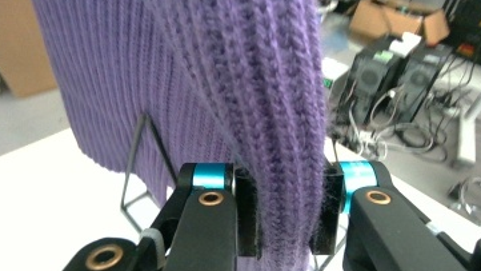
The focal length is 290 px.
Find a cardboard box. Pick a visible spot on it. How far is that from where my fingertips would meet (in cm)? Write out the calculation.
Where the fingertips would meet: at (269, 162), depth ~ 11.2 cm
Cardboard box: at (387, 15), depth ~ 211.4 cm
Ahead = object depth - fingertip depth = 211.4 - 11.2 = 200.2 cm
Right of the fingertips ~ 102.9 cm
Down from the fingertips ~ -93.6 cm
Distance = sqrt(ahead**2 + right**2 + down**2) = sqrt(200.2**2 + 102.9**2 + (-93.6)**2) = 243.8 cm
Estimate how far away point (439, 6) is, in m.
2.369
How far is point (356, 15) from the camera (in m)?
2.273
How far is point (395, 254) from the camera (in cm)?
5.4
